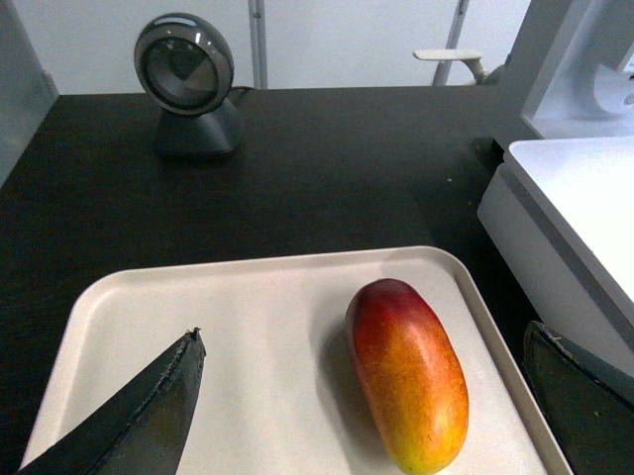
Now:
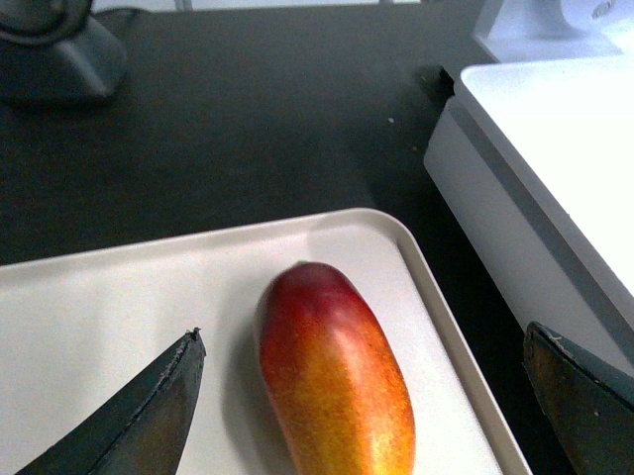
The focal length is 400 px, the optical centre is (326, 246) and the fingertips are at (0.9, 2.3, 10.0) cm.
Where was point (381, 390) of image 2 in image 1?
[445, 367]
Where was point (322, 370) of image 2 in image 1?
[401, 347]
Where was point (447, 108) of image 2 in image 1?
[497, 172]
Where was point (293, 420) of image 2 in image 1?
[378, 383]
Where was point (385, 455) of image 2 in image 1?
[447, 412]
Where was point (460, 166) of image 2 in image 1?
[508, 217]
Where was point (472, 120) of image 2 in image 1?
[518, 182]
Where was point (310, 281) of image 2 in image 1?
[390, 289]
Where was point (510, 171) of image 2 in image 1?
[550, 224]
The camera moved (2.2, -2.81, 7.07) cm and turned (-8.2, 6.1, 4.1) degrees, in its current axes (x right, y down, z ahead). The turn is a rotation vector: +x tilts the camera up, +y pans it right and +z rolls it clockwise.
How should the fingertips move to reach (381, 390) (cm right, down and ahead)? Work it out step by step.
Match in image 1: (445, 367)
Lens distortion: small
Corrected for the turn = (445, 367) rotated by (8.2, -6.1, -4.1) degrees = (403, 298)
Shift in y = 298 - 390 = -92 px
Pixels from centre = 298 - 246 = 52 px
Depth = (focal length × move down - pixels from centre × move ahead) / shift = (400 × (-2.81) - 52 × 7.07) / (-92) = (-1124 - 367.64) / (-92) = -1491.64 / (-92) = 16.2 cm
Right of the camera = (x - centre x) × depth / focal length = (381 - 326) × 16.2 / 400 = 2.2 cm
Down from the camera = (y - centre y) × depth / focal length = (390 - 246) × 16.2 / 400 = 5.8 cm
Offset = (right, down, depth) - fingertips = (2.2, 5.8, 16.2) - (0.9, 2.3, 10.0) = (1.3, 3.5, 6.2) cm
Would the fingertips close on that exact spot? no
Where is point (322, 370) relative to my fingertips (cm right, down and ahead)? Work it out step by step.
Match in image 1: (401, 347)
Lens distortion: small
Corrected for the turn = (401, 347) rotated by (8.2, -6.1, -4.1) degrees = (361, 283)
Shift in y = 283 - 370 = -87 px
Pixels from centre = 283 - 246 = 37 px
Depth = (focal length × move down - pixels from centre × move ahead) / shift = (400 × (-2.81) - 37 × 7.07) / (-87) = (-1124 - 261.59) / (-87) = -1385.59 / (-87) = 15.9 cm
Right of the camera = (x - centre x) × depth / focal length = (322 - 326) × 15.9 / 400 = -0.2 cm
Down from the camera = (y - centre y) × depth / focal length = (370 - 246) × 15.9 / 400 = 4.9 cm
Offset = (right, down, depth) - fingertips = (-0.2, 4.9, 15.9) - (0.9, 2.3, 10.0) = (-1.1, 2.6, 5.9) cm
Would the fingertips close on that exact spot? no
